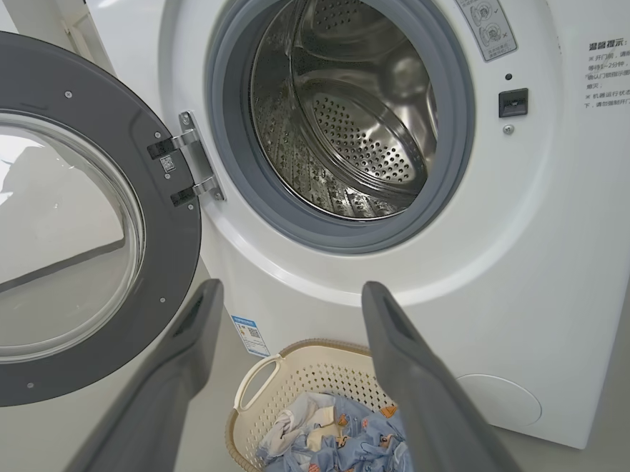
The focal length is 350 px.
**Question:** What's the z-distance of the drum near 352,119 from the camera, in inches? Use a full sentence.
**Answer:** Seen from the camera, the drum near 352,119 lies at a depth of 27.8 inches.

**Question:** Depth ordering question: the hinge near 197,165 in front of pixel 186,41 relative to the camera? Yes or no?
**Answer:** No

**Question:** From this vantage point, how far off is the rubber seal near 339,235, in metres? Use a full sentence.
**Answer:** Measured from the camera, the rubber seal near 339,235 is 0.486 metres away.

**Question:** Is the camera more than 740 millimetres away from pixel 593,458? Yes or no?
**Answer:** No

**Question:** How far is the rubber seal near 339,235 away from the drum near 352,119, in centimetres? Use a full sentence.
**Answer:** The Euclidean distance from the rubber seal near 339,235 to the drum near 352,119 measures 32.3 centimetres.

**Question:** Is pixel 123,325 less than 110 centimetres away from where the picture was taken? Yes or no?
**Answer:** Yes

